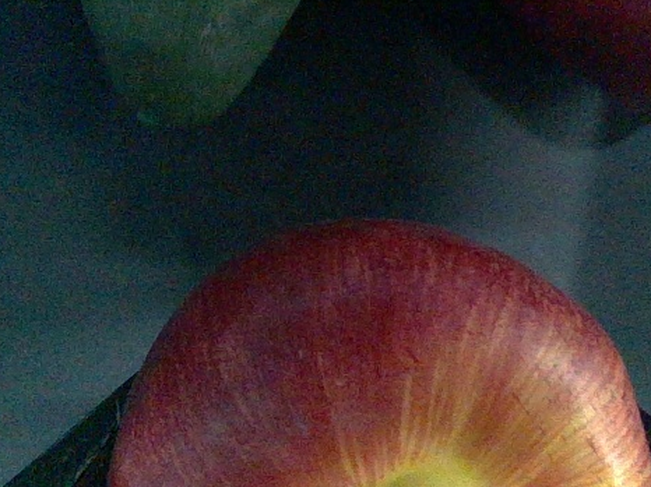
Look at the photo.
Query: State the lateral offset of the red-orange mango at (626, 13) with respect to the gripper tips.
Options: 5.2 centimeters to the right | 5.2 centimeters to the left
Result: 5.2 centimeters to the right
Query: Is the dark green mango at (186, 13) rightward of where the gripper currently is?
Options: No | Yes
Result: No
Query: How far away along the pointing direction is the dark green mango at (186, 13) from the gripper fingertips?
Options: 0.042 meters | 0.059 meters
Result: 0.042 meters
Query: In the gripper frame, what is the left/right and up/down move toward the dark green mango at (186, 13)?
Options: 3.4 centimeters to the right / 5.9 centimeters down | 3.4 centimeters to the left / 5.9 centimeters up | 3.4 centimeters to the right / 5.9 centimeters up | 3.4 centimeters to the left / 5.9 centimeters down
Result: 3.4 centimeters to the left / 5.9 centimeters up
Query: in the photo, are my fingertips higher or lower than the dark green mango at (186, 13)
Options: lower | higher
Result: lower
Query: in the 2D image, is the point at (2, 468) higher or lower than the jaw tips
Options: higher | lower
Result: lower
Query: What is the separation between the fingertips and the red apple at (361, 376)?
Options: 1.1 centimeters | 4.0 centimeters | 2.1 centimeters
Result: 4.0 centimeters
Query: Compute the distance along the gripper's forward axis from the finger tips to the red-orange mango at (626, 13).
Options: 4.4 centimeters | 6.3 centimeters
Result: 4.4 centimeters
